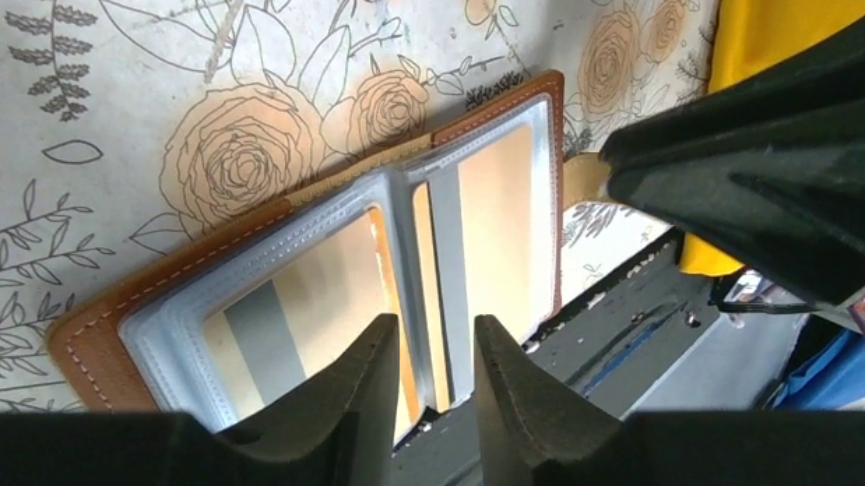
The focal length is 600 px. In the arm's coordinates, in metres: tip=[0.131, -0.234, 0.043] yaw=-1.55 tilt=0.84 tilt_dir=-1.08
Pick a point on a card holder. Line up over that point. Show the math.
Card holder: at (417, 239)
Spot straight below the gripper: (377, 279)
Gap right in the image ≈ 0.012 m
Gap up in the image ≈ 0.009 m
Image right, in the arm's axes = (cos(yaw), sin(yaw)) = (cos(-1.55), sin(-1.55)) = (0.021, -1.000)
Image up, in the arm's axes = (-sin(yaw), cos(yaw)) = (1.000, 0.021)
Move = gap right · image right + gap up · image up = 0.012 · (0.021, -1.000) + 0.009 · (1.000, 0.021) = (0.009, -0.012) m
New position = tip + move = (0.131, -0.234) + (0.009, -0.012) = (0.140, -0.246) m
Length of the move = √(0.009² + (-0.012)²) = 0.015 m
Lined up already (within 0.02 m)? 0.015 < 0.02, so yes
